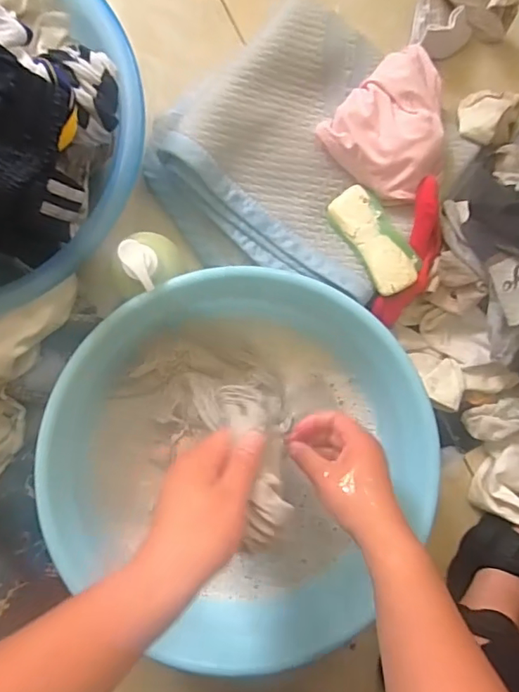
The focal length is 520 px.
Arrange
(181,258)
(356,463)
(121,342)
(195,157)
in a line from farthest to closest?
(181,258) → (195,157) → (121,342) → (356,463)

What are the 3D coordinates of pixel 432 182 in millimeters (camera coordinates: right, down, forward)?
(179, -170, 536)

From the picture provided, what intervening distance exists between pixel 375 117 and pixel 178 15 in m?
0.280

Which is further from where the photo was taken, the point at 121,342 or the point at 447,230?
the point at 447,230

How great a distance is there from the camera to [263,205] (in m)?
0.564

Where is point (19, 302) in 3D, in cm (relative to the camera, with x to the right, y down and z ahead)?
(-22.0, -4.0, 47.2)

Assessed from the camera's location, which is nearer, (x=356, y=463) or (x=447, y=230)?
(x=356, y=463)

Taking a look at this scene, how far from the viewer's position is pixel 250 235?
564mm

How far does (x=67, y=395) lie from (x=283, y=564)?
0.271 m

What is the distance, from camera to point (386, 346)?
0.465 m

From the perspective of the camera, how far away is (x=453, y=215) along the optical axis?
1.805ft

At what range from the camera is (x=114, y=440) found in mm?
508

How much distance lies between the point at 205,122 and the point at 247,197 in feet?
0.283

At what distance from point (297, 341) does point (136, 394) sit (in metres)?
0.172

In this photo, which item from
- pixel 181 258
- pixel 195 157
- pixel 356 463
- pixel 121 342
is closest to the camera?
pixel 356 463

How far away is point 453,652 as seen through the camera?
317 mm

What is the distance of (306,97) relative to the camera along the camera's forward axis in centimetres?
56.2

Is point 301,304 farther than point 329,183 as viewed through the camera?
No

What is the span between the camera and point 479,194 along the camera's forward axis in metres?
0.543

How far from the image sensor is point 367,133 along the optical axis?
0.531 meters

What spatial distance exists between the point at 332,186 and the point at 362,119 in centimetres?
7.4

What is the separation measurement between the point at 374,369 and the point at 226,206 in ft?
0.767

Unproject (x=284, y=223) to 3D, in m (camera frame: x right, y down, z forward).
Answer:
(0.027, -0.134, 0.565)
